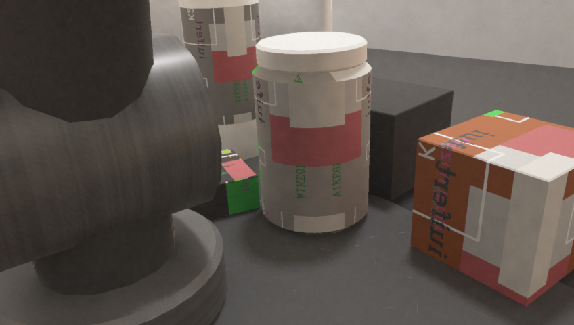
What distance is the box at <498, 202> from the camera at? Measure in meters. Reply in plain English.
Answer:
The depth is 0.276 metres.
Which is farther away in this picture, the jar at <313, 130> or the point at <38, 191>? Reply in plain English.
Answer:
The farther one is the jar at <313, 130>.
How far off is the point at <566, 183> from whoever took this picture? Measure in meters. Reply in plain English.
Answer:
I'd estimate 0.262 metres.
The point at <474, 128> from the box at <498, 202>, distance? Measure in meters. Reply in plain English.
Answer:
Roughly 0.065 metres in a straight line.
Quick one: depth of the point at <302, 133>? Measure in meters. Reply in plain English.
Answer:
That's 0.324 metres.
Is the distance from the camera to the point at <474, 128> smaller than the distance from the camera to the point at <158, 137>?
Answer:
no
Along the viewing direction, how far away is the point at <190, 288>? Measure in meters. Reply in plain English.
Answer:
The camera is 0.256 metres from the point at <190, 288>.
